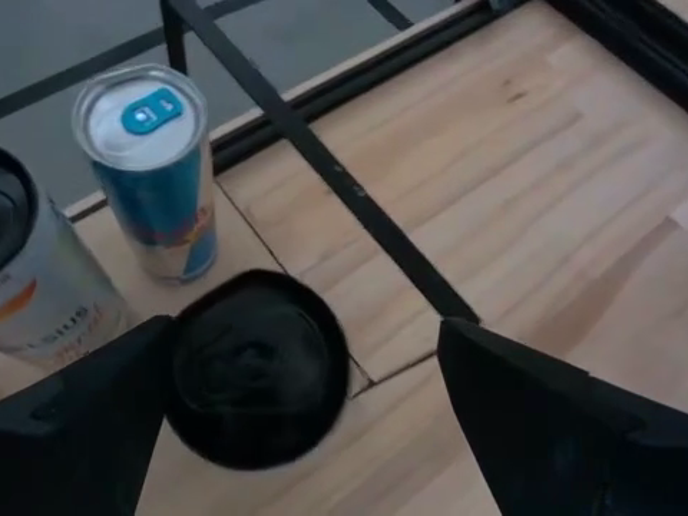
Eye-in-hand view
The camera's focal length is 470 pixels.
width of the white-and-blue canned beverage in scene: 4.6 centimetres
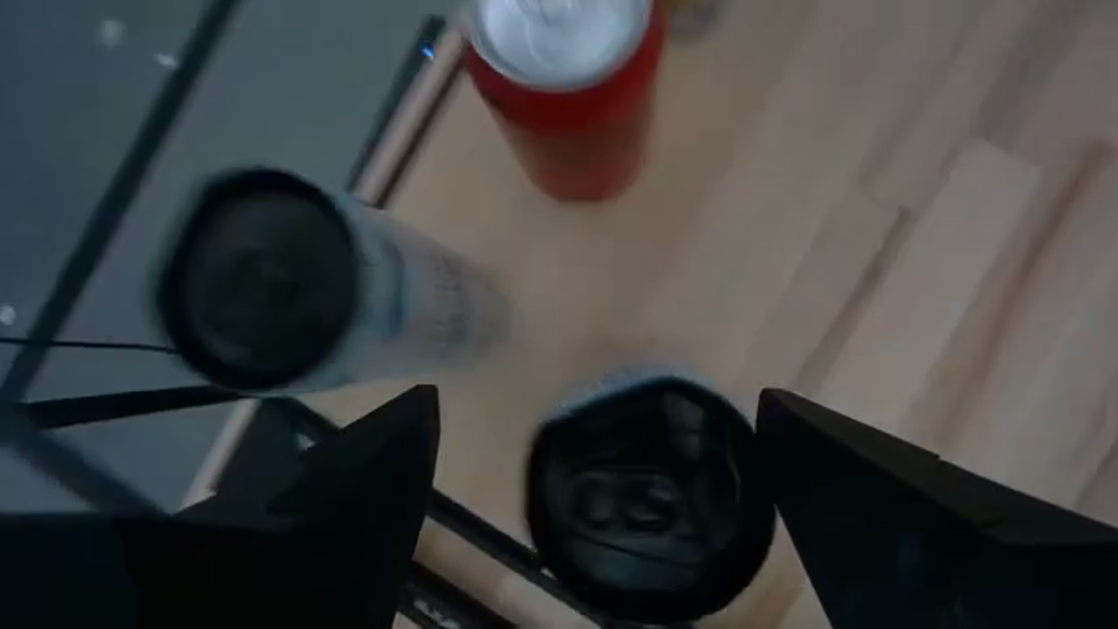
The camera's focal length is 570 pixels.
width of the black lid at [257, 280] in scene: 4.7 centimetres
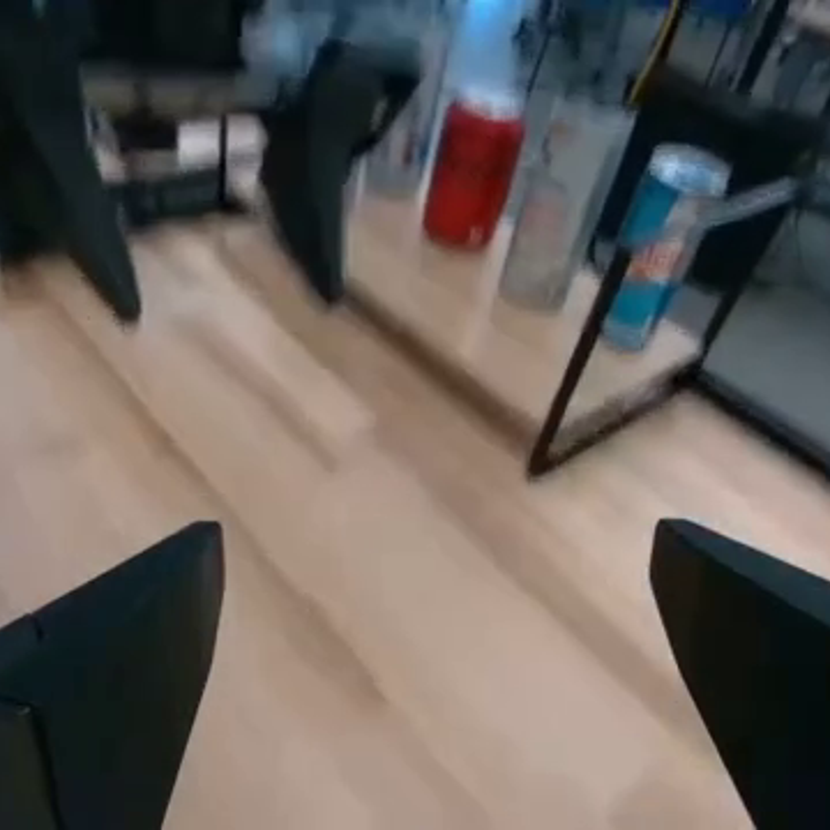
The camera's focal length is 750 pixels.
width of the red can at [483, 134] in scene: 5.9 centimetres
